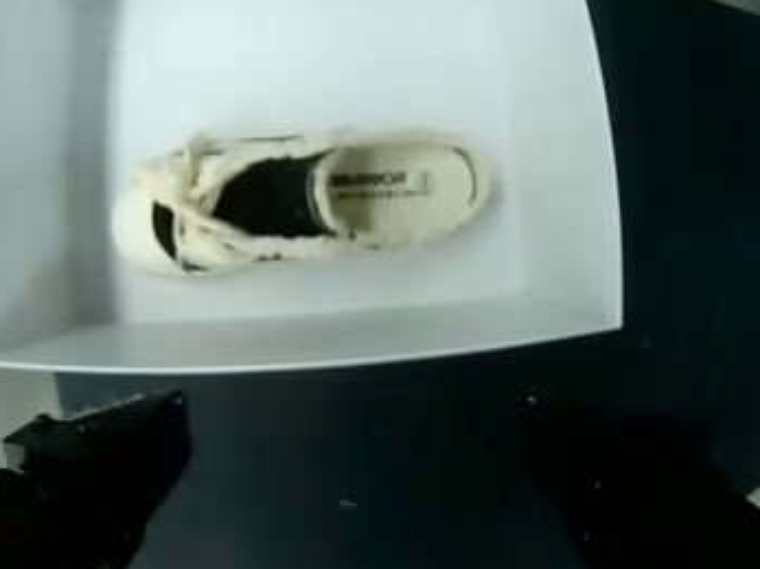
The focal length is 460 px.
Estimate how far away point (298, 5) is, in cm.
33.9
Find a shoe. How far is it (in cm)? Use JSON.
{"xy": [215, 204], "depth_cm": 28.1}
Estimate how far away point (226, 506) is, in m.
0.34
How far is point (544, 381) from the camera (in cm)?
34.6
